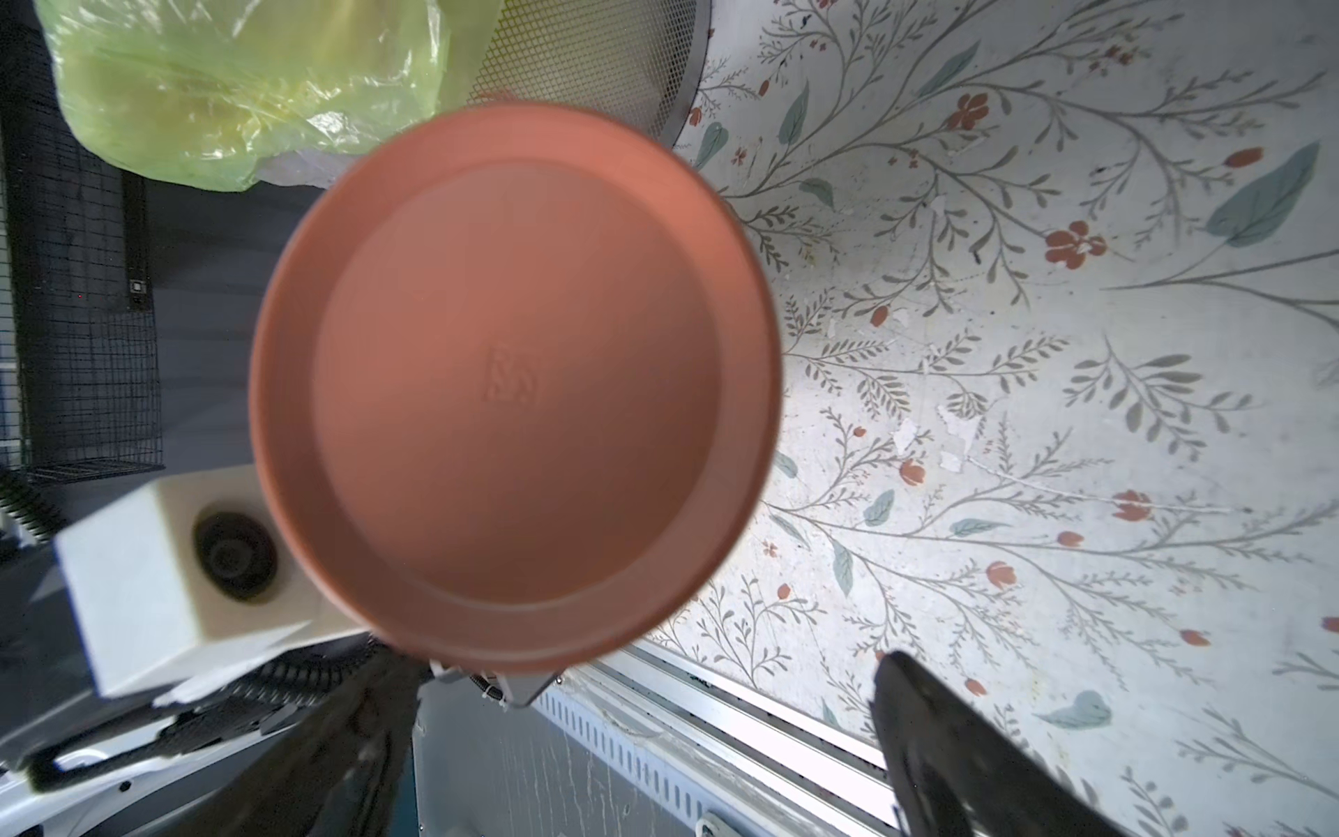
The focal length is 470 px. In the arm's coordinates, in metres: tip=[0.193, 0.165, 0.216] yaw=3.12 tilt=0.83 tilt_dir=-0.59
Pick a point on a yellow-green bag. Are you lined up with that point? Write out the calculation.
Yellow-green bag: at (197, 88)
Going straight down, the gripper lands at: (919, 498)
Gap right in the picture ≈ -0.188 m
Gap up in the picture ≈ 0.158 m
Picture right, in the arm's axes = (cos(yaw), sin(yaw)) = (cos(3.12), sin(3.12)) = (-1.000, 0.022)
Picture up, in the arm's axes = (-sin(yaw), cos(yaw)) = (-0.022, -1.000)
Move = gap right * picture right + gap up * picture up = -0.188 * (-1.000, 0.022) + 0.158 * (-0.022, -1.000) = (0.185, -0.162) m
Target = tip + move = (0.193, 0.165) + (0.185, -0.162) = (0.378, 0.003) m
Length of the move = sqrt(0.185^2 + (-0.162)^2) = 0.246 m
Lined up (within 0.02 m)? 0.246 >= 0.02, so no
